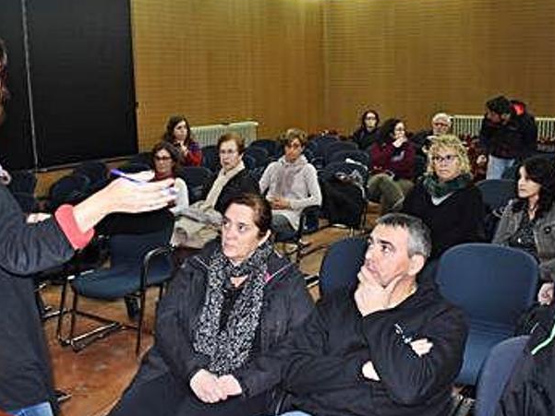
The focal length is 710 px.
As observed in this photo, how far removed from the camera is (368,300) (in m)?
2.55

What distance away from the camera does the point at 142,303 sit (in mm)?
4498

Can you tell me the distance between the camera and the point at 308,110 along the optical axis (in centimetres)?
1242

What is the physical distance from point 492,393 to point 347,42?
10790 millimetres

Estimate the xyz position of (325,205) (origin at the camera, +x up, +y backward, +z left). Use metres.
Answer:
(0.03, -6.45, -0.44)

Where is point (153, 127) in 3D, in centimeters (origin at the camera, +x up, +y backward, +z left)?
(104, -923, 160)

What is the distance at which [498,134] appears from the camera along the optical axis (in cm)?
723

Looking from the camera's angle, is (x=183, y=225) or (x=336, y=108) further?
(x=336, y=108)

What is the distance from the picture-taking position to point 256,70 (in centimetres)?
1108

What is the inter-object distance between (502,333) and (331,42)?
9872 mm

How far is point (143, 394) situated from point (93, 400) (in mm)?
1177

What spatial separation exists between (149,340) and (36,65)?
4151 millimetres

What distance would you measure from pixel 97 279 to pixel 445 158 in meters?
2.32

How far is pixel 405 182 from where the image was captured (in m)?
7.46

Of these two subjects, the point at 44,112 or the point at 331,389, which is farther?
the point at 44,112

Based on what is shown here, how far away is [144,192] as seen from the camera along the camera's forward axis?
139 centimetres

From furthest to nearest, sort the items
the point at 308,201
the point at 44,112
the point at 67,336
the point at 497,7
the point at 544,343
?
the point at 497,7, the point at 44,112, the point at 308,201, the point at 67,336, the point at 544,343

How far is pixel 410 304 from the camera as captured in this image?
2522mm

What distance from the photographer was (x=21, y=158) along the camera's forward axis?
7.50 m

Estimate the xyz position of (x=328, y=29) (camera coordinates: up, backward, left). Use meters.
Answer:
(3.16, -12.55, -0.90)

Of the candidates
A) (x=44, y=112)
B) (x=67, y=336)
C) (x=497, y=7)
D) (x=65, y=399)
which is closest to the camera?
(x=65, y=399)

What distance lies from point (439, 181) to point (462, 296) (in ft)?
3.87

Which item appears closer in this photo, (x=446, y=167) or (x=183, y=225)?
(x=446, y=167)
